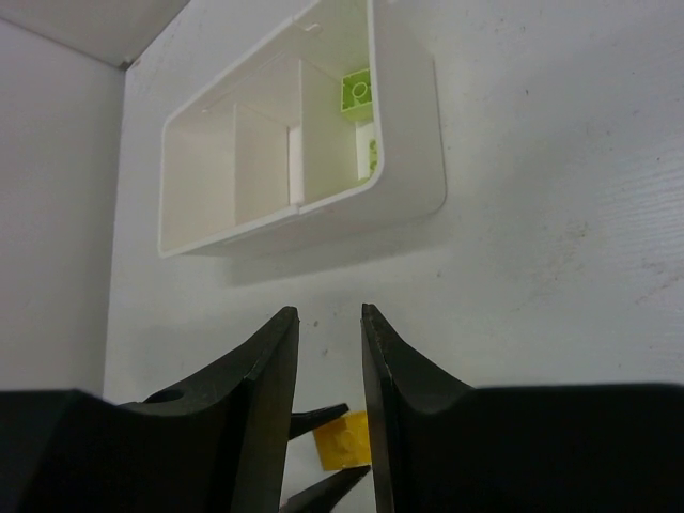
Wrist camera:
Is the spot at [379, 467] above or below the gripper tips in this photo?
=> In the photo, the spot at [379, 467] is below the gripper tips.
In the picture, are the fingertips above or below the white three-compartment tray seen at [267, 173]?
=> In the picture, the fingertips are below the white three-compartment tray seen at [267, 173].
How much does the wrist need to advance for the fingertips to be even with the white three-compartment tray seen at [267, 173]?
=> Depth-wise, along the approach, the white three-compartment tray seen at [267, 173] lies in front of the fingers by 9.0 inches.
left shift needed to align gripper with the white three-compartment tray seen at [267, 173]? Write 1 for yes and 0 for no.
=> 1
